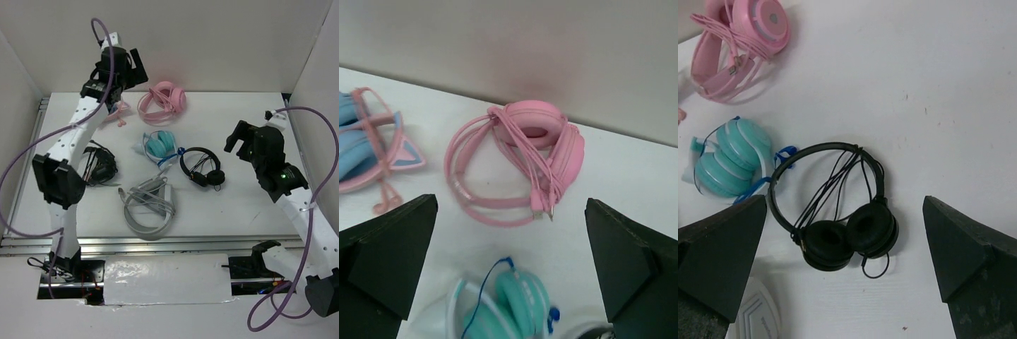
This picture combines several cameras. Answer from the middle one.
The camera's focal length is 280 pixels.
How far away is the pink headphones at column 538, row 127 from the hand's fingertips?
~27.5 cm
